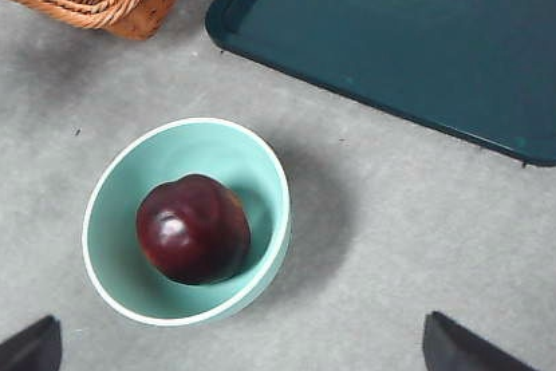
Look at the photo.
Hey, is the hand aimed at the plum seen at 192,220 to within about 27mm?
no

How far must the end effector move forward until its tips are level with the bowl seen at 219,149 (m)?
approximately 0.245m

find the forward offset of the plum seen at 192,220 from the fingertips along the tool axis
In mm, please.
approximately 180mm

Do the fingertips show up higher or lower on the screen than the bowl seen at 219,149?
lower

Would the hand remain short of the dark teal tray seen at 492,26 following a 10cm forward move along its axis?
yes

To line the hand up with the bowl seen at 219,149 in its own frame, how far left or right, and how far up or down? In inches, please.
left 0.6in / down 1.5in

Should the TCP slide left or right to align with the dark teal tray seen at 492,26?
right

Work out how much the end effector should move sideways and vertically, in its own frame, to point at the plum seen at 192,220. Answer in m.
left 0.026m / down 0.056m

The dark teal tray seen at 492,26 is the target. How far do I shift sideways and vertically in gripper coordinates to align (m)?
right 0.152m / up 0.031m

